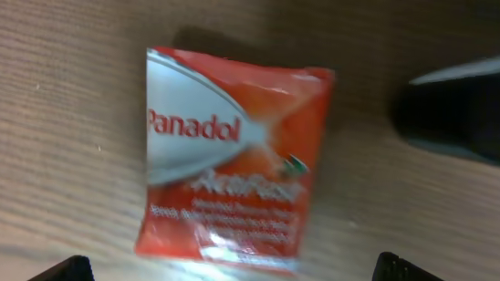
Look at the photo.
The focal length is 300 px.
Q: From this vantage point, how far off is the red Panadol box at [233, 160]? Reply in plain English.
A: The camera is separated from the red Panadol box at [233, 160] by 4.4 inches.
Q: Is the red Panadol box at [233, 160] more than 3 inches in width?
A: no
